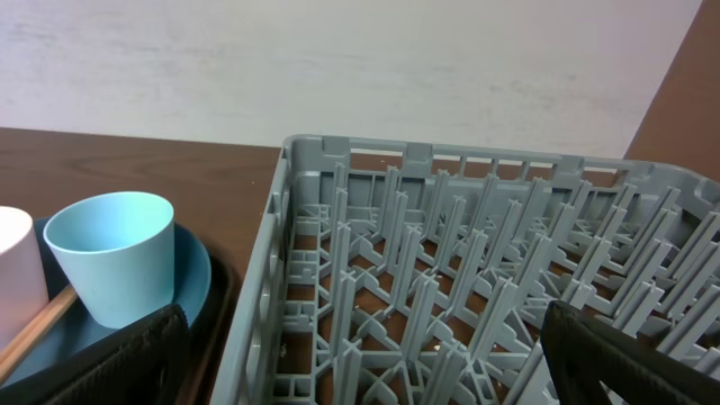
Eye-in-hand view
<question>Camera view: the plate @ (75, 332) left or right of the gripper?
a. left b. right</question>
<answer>a.</answer>
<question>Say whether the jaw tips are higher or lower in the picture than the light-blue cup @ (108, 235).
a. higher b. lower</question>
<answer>b.</answer>
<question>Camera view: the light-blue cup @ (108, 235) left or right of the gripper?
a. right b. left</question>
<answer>b.</answer>
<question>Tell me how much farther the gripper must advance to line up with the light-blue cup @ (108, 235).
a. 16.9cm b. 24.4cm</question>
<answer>a.</answer>
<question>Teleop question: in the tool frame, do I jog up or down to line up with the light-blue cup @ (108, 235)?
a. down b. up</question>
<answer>a.</answer>
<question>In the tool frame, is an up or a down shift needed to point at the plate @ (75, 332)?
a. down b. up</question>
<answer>a.</answer>
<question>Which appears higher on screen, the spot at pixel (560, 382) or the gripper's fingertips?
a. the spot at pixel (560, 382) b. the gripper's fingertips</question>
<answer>b.</answer>
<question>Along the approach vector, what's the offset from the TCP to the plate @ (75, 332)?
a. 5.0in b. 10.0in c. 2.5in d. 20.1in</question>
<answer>a.</answer>
